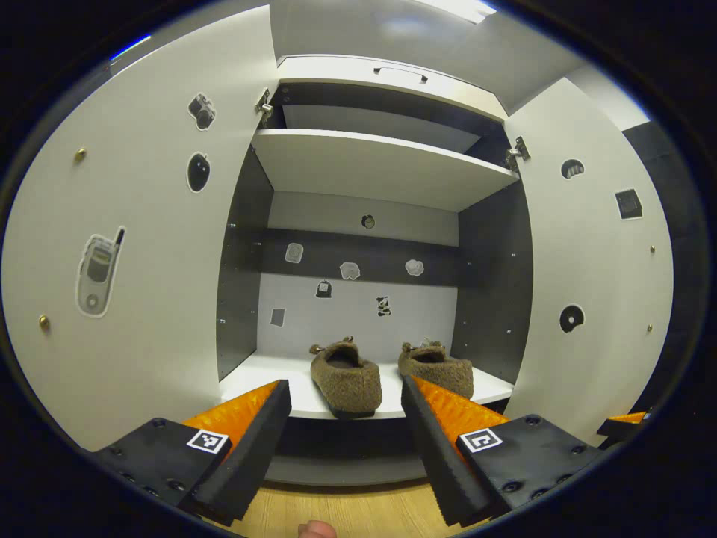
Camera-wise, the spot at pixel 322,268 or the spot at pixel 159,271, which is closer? the spot at pixel 159,271
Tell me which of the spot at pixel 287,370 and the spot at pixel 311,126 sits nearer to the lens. the spot at pixel 287,370
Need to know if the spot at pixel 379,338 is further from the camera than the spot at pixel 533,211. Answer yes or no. yes
